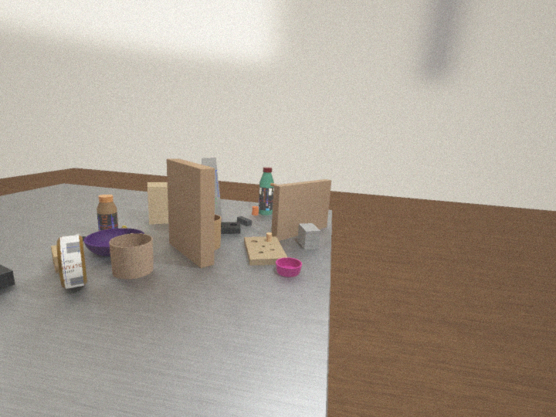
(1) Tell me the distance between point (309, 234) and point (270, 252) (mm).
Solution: 111
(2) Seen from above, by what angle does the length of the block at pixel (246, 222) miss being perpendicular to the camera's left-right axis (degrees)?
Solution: 44
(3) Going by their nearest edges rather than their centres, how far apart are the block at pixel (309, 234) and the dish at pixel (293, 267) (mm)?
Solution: 103
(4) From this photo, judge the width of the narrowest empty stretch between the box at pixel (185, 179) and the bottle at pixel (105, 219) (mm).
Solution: 142
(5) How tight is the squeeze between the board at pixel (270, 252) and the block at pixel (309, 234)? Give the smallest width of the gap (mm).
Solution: 57
